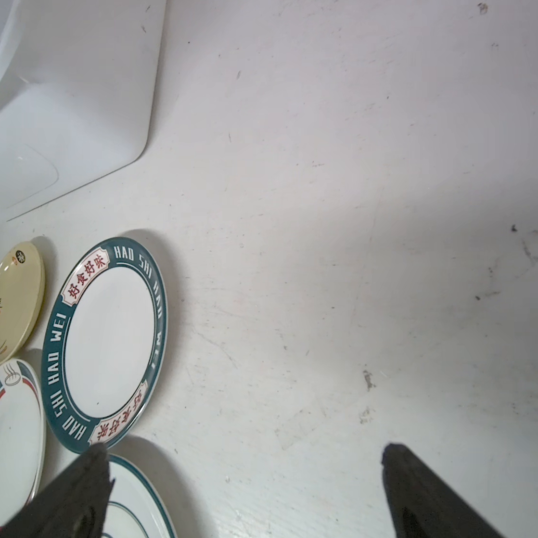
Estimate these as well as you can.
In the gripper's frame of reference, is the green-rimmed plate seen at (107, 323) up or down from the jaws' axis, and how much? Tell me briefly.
The gripper should go 0.091 metres down.
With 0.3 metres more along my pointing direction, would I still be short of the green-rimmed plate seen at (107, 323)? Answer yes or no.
no
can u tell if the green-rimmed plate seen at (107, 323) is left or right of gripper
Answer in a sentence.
The green-rimmed plate seen at (107, 323) lies to the gripper's left.
